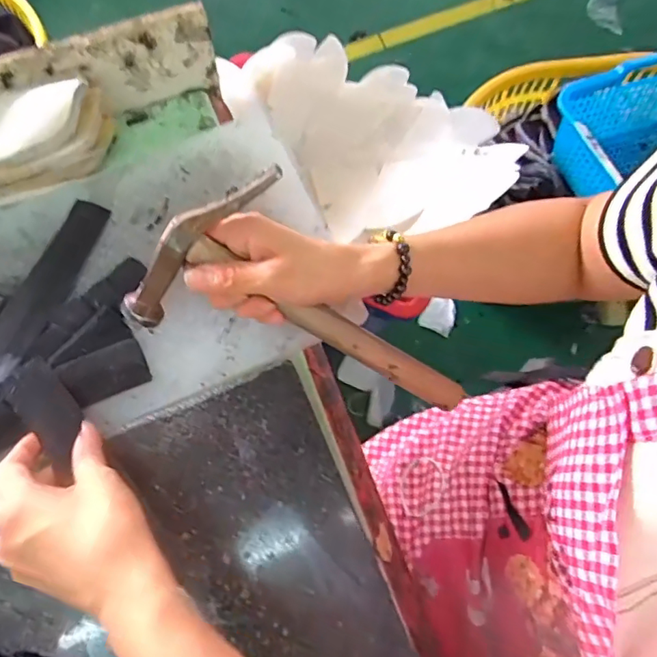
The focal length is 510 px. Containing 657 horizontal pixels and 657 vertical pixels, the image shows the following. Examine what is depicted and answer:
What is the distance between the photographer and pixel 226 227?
1.058ft

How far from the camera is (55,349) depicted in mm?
343

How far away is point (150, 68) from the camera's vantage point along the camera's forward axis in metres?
0.40

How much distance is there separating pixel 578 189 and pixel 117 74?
83.8 cm

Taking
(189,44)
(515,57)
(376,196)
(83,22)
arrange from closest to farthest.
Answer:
(189,44), (376,196), (83,22), (515,57)

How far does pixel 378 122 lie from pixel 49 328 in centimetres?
54.7

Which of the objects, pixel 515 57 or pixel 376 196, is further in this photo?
pixel 515 57

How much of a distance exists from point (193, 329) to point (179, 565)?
158 mm

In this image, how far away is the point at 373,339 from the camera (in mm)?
371

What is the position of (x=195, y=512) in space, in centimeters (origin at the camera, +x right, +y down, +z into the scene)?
(-9.1, 12.2, 34.4)

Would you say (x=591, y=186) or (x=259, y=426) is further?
(x=591, y=186)

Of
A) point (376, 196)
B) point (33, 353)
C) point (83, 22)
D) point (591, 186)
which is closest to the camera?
point (33, 353)

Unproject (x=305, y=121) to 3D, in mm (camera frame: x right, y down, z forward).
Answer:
(-38, -315, 746)

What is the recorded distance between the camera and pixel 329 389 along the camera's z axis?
0.41 meters

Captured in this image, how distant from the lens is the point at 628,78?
94.8 cm

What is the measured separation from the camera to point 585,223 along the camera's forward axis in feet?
1.30

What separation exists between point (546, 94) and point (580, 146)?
0.814ft

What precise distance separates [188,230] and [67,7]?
1391 mm

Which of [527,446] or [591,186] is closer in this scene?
[527,446]

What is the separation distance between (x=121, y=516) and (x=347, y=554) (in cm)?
14.9

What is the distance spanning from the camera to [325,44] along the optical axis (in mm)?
660

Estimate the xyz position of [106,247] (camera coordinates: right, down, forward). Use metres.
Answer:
(-0.176, -0.064, 0.377)

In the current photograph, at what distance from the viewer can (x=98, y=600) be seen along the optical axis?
25.2 cm
